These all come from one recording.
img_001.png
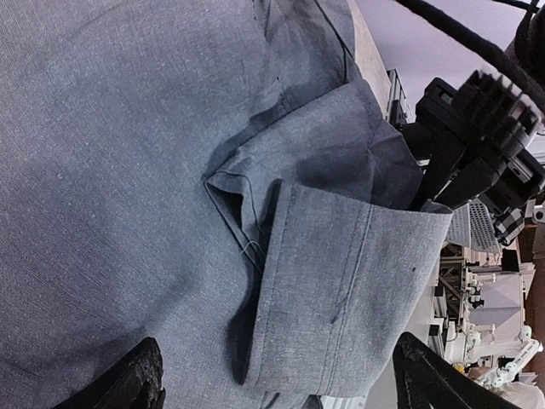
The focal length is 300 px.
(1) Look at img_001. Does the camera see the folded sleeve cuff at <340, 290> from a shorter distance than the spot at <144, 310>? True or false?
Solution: false
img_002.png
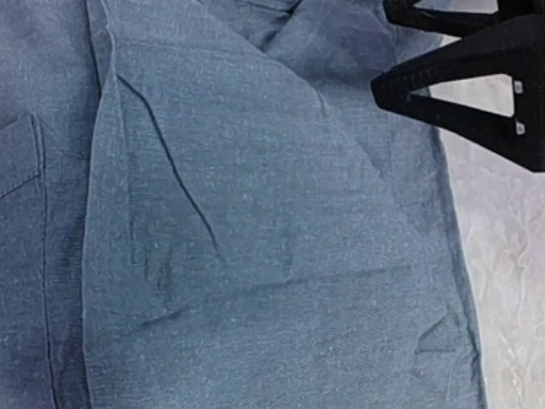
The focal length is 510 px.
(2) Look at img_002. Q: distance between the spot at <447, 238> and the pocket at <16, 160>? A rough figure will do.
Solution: 0.24 meters
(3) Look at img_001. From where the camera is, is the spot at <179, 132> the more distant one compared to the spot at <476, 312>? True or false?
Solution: false
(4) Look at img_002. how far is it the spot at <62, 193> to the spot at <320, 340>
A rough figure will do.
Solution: 0.13 meters
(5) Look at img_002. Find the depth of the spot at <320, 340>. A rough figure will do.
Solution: 0.23 meters
